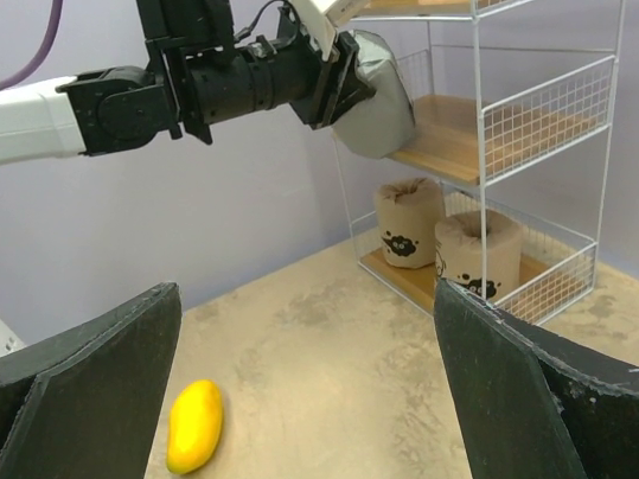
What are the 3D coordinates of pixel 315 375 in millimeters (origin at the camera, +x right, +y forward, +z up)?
(-5, 630, -183)

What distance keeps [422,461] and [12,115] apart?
49.8 cm

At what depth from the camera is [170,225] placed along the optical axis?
2.574ft

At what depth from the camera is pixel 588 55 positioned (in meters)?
0.59

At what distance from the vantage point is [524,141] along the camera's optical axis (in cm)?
50.6

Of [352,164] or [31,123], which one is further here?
[352,164]

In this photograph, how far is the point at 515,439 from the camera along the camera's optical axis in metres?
0.09

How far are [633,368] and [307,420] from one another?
53.4 cm

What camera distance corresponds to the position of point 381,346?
64.7 cm

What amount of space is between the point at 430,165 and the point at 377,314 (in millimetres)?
276

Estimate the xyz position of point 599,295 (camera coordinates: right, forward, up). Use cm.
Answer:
(38.0, 63.8, -7.7)

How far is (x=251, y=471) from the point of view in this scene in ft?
1.73

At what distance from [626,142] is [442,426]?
0.43m

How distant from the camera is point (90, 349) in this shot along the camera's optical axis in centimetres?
9.0

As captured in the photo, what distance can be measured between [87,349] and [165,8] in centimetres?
31.8

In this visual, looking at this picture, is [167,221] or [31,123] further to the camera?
[167,221]

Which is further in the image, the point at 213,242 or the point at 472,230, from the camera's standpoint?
the point at 213,242

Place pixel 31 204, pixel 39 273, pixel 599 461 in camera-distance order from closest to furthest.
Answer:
pixel 599 461 < pixel 31 204 < pixel 39 273

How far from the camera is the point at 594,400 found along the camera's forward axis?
0.07 m

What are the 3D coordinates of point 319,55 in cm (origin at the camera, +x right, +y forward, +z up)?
(0.0, 40.1, 15.9)

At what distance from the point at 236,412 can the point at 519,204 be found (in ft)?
1.92

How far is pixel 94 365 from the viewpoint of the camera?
91 millimetres

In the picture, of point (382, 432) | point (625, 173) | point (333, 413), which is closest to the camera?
point (382, 432)
